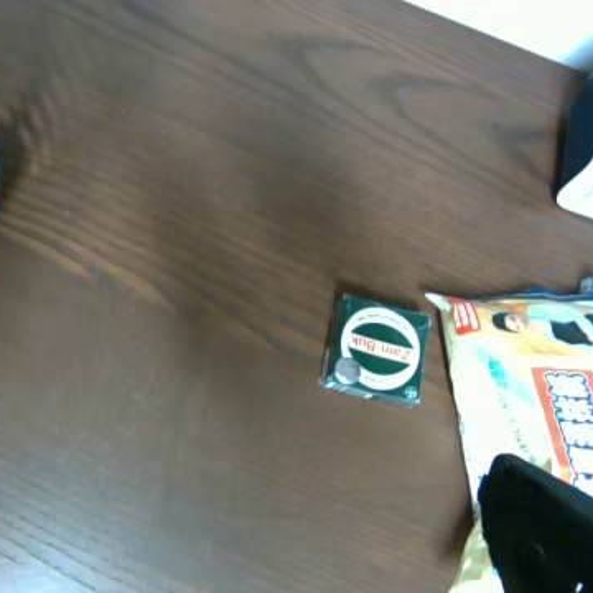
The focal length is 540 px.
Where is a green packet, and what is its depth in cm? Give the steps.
Location: (376, 335)
Edges: (328, 340), (422, 358)
Apparent span = √((422 − 328)² + (358 − 340)²) = 96 px
Real span ≈ 6.4 cm
Distance from the camera = focal length × real span ÷ apparent span = 540 × 6.4 ÷ 96 = 36.0 cm
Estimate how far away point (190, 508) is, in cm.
34.0
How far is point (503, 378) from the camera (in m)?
0.34
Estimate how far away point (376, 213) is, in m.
0.42
